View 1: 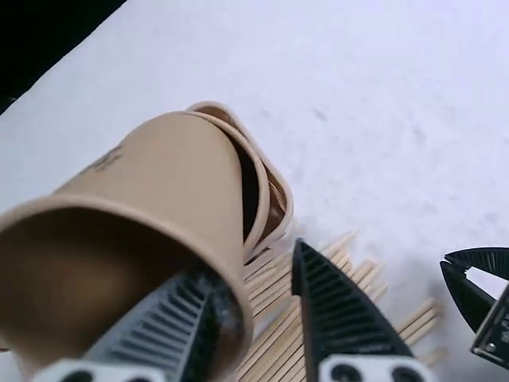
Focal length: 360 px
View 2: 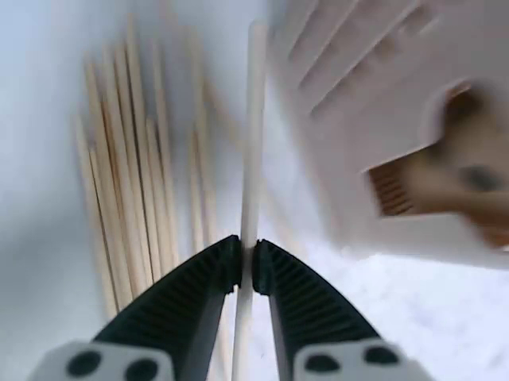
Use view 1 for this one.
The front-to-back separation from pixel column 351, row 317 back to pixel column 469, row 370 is 7.2 in.
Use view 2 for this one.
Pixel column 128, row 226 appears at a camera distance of 7.5 in.
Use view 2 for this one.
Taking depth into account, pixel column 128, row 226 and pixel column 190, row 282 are 3.8 in apart.
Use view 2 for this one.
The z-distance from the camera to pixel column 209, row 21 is 7.9 in.
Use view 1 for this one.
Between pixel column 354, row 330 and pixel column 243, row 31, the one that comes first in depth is pixel column 354, row 330.
